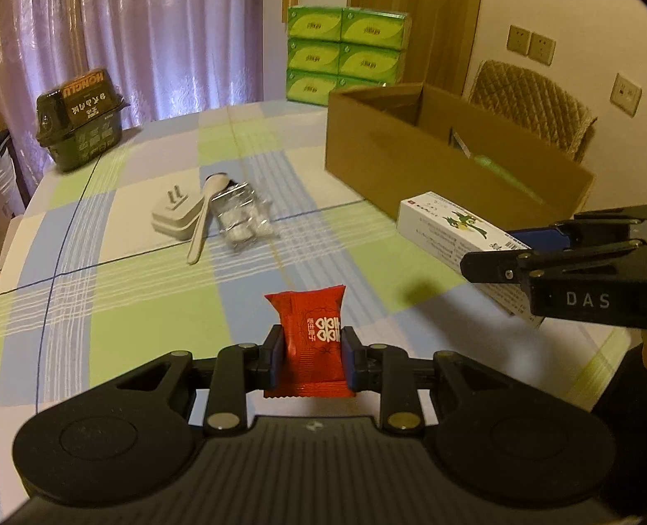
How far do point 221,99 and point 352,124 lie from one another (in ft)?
4.303

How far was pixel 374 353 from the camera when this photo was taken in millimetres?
108

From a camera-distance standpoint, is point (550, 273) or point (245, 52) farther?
point (245, 52)

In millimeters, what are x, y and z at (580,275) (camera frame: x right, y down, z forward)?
(103, 6, 92)

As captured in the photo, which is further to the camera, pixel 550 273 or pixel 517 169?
pixel 517 169

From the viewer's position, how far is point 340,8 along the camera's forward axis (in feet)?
1.612

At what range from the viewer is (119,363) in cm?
22.7

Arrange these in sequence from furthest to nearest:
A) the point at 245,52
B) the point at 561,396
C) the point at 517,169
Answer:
the point at 245,52, the point at 517,169, the point at 561,396

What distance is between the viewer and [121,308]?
268 mm

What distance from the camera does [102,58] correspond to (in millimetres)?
893

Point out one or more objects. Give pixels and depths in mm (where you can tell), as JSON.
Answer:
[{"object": "checked tablecloth", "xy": [114, 308], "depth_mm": 267}, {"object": "white spoon", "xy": [203, 221], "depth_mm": 345}, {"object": "white plug adapter", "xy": [176, 215], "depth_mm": 332}, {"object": "red snack packet", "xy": [311, 341], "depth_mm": 144}, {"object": "crumpled clear plastic pack", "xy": [241, 217]}, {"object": "dark green carton", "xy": [81, 118], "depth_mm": 393}]

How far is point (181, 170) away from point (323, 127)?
294 mm

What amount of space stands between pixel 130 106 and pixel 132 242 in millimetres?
1276

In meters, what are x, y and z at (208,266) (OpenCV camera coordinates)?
(-0.124, 0.005, 0.318)

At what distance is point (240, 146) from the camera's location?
1.674 feet

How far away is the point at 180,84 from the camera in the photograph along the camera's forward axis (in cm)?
120.8

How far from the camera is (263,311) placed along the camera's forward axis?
28.4cm

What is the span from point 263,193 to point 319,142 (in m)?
0.188
